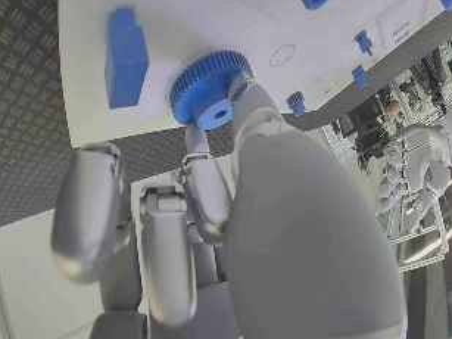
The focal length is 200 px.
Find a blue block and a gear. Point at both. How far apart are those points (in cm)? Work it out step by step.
Blue block: at (127, 56), depth ≈ 5.6 cm
Gear: at (211, 90), depth ≈ 12.4 cm
Gap across the image ≈ 1.8 cm
Depth gap = 12.4 - 5.6 = 6.8 cm
Total distance = √(gap across the image² + depth gap²) = √(1.8² + 6.8²) = 7.0 cm
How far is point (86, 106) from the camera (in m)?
0.093
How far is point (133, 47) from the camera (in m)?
0.059
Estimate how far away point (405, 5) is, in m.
0.146
